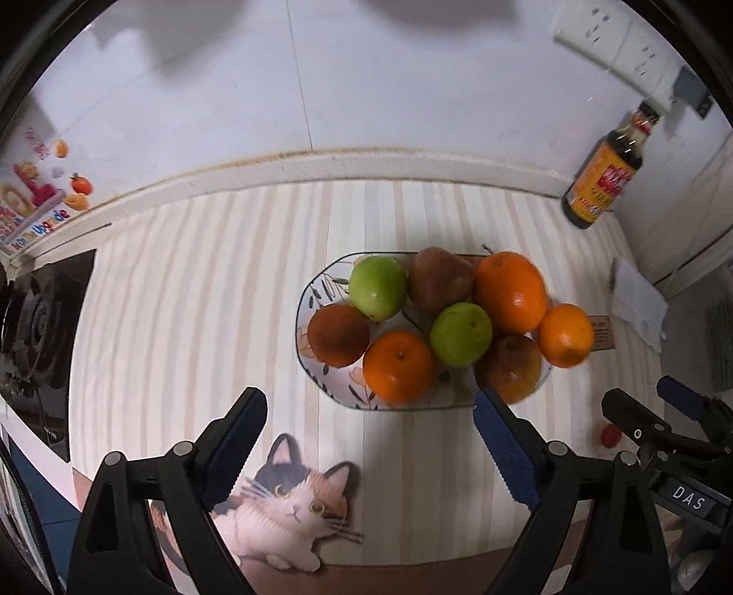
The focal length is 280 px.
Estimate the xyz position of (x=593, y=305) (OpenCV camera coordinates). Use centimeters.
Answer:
(30.5, -0.9, 29.4)

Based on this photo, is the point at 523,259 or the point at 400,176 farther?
the point at 400,176

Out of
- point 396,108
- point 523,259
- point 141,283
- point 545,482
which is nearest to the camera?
point 545,482

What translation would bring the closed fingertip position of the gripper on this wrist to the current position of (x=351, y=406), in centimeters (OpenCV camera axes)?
(-1.5, 4.7, 10.2)

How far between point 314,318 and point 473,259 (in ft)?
0.63

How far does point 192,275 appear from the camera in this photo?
0.31 meters

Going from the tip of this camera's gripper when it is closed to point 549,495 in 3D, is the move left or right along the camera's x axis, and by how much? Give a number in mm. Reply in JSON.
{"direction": "right", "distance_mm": 46}

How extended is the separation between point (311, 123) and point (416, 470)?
1.303 feet

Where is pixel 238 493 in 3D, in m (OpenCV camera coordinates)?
(-0.135, 0.189, 0.225)

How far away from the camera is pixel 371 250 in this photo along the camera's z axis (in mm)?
316

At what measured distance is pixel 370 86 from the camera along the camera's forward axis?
230mm

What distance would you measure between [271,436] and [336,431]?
0.218ft

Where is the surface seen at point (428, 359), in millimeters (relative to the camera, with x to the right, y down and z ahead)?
(48, 39, 223)

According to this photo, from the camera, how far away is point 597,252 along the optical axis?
32.4cm

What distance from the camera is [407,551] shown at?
20.6 centimetres

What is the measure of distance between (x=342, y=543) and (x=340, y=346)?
205 mm

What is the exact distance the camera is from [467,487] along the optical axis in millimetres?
229

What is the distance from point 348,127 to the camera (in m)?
0.29

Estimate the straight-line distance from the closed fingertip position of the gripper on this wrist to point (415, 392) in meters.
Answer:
0.10

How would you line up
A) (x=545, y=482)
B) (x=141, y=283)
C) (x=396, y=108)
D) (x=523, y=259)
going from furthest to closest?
(x=141, y=283), (x=396, y=108), (x=523, y=259), (x=545, y=482)

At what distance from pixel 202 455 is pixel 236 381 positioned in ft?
0.73

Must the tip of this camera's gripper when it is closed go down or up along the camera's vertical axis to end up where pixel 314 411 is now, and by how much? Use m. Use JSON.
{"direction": "down", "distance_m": 0.062}

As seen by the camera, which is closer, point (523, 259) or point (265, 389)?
point (523, 259)

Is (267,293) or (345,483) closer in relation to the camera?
(345,483)

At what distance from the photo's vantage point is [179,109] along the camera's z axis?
0.21 m

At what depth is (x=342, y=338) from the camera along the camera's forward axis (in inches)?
8.86

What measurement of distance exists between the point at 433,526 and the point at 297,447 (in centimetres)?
16.0
